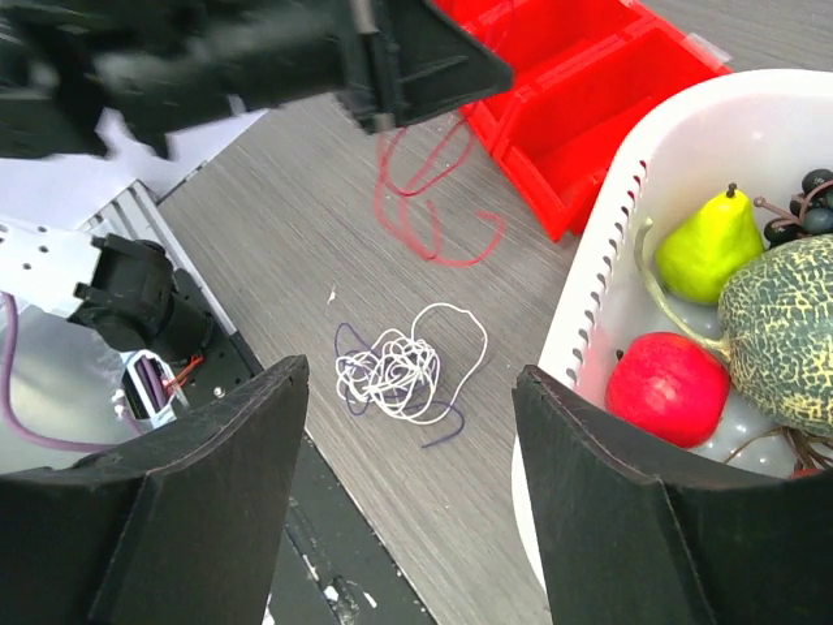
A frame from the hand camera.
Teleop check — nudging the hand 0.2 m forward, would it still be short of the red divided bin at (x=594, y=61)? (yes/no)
yes

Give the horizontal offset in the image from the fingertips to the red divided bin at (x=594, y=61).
Around 154 mm to the right.

